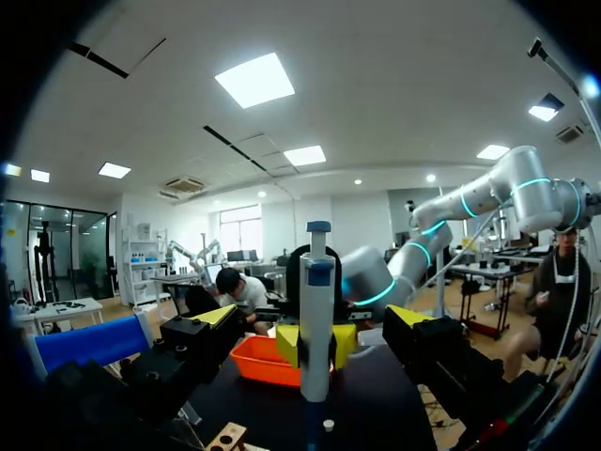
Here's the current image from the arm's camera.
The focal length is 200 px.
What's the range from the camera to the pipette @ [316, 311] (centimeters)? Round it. 13 cm
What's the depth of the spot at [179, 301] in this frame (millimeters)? 1185 mm
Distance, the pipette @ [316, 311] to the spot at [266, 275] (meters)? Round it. 2.98 m
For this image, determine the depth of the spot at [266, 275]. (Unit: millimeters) 2977 mm
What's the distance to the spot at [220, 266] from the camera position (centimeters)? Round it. 229 cm
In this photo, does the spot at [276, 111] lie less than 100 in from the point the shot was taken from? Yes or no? yes
